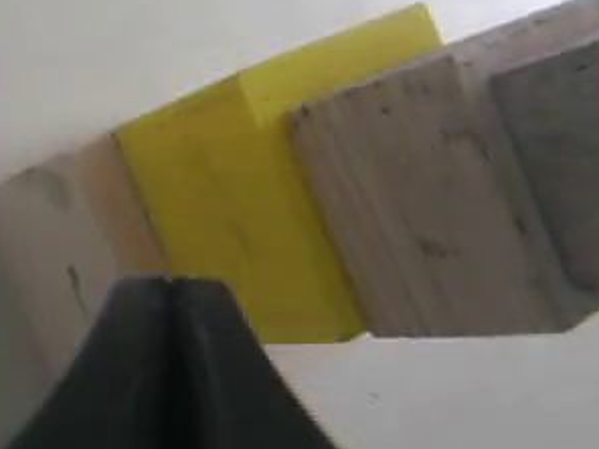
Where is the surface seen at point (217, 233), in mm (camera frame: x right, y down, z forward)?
(-19, 2, 233)

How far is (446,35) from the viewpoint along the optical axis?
1.454 ft

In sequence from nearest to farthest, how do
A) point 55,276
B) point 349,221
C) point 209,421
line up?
point 209,421 < point 349,221 < point 55,276

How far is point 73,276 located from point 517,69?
14.9cm

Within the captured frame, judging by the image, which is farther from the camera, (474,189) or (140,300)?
(474,189)

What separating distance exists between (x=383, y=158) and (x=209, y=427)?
11.0 cm

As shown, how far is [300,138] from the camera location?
207 millimetres

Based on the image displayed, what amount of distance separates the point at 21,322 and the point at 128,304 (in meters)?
0.219

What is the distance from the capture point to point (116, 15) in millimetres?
349

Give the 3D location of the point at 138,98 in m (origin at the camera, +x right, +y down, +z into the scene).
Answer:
(-0.057, -0.044, 0.349)

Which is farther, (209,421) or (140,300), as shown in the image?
(140,300)

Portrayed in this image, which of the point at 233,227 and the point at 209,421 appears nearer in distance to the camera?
the point at 209,421

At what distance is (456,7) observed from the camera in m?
0.449

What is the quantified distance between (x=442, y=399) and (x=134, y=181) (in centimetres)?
20.1

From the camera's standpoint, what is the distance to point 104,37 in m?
0.344

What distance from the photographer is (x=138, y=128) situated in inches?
9.59

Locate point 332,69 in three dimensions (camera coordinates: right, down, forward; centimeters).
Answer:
(0.8, -3.4, 21.9)

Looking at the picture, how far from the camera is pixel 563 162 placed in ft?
0.551

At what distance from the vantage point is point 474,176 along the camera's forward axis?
176mm

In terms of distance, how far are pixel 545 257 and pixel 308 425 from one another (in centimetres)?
9.6

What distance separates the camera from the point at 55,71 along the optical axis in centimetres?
33.2

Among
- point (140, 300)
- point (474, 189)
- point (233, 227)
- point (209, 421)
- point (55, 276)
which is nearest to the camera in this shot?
point (209, 421)

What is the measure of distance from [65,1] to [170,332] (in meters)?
0.261
